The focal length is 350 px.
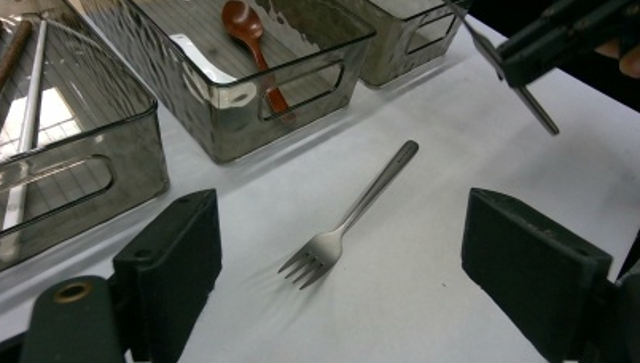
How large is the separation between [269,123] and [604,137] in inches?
15.35

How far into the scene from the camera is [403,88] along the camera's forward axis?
376 mm

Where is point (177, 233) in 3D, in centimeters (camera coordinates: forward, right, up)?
(7.4, -3.1, -1.1)

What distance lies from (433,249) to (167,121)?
0.765 ft

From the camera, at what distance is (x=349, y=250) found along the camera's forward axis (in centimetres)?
24.3

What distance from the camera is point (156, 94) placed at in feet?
0.964

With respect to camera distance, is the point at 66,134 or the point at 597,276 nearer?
the point at 597,276

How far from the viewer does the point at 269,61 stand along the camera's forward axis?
0.354m

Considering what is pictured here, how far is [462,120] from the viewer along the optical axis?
0.363m

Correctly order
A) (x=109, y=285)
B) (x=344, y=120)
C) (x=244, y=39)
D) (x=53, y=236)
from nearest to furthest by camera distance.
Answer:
1. (x=109, y=285)
2. (x=53, y=236)
3. (x=344, y=120)
4. (x=244, y=39)

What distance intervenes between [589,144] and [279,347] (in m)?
0.400

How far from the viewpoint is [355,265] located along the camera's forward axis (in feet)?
0.781

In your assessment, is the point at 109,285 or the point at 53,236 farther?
the point at 53,236

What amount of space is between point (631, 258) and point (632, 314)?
321mm

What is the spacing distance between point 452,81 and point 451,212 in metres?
0.190

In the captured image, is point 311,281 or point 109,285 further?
point 311,281

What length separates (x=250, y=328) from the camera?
19.9cm

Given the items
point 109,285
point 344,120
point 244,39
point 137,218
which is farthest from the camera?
point 244,39

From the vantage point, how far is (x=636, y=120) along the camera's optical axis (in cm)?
44.1

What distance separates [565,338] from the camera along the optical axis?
6.9 cm

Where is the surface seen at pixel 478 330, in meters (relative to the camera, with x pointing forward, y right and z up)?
(0.227, 0.105, -0.098)

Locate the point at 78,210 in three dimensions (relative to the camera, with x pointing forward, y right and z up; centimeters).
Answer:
(19.5, -13.9, -1.7)

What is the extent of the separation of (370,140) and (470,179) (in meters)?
0.097
